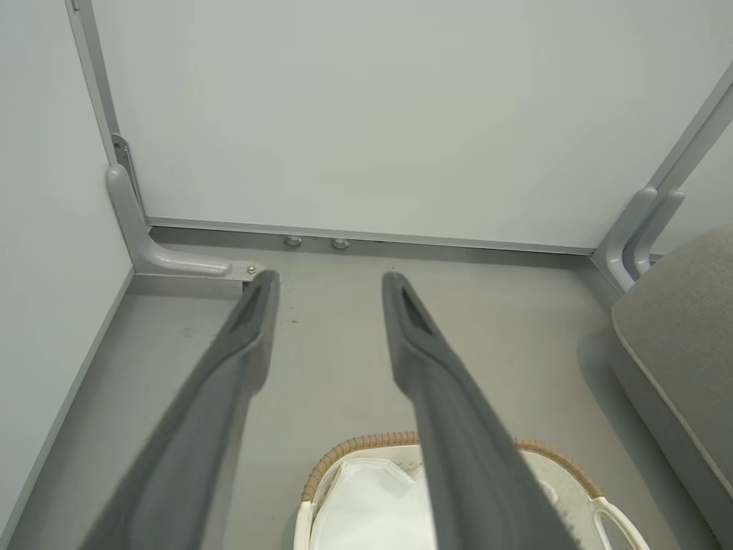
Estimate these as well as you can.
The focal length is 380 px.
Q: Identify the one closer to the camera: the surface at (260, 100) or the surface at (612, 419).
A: the surface at (260, 100)
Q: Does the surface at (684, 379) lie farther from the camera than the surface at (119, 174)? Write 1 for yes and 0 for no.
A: 1
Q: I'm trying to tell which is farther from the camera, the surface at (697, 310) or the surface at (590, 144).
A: the surface at (590, 144)
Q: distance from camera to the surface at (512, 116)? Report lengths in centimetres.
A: 61.3 centimeters
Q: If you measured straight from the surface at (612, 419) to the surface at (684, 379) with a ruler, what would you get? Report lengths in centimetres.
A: 15.7 centimeters
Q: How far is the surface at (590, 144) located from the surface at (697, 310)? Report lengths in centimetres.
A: 31.8 centimeters
